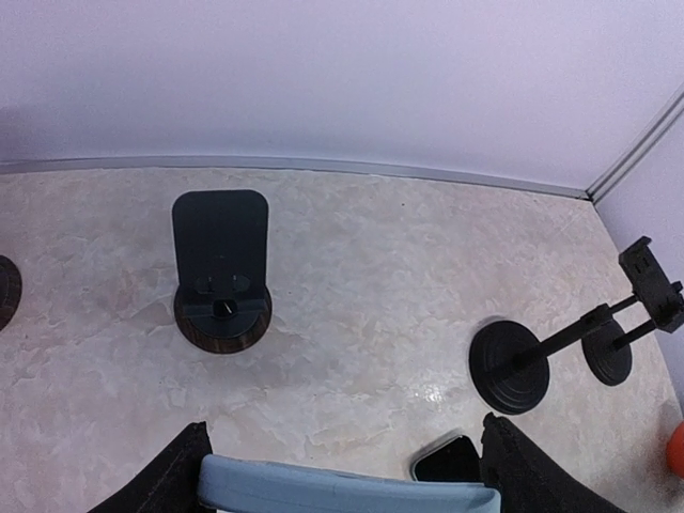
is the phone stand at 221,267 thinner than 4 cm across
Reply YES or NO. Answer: NO
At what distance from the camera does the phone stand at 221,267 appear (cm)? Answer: 27.2 cm from the camera.
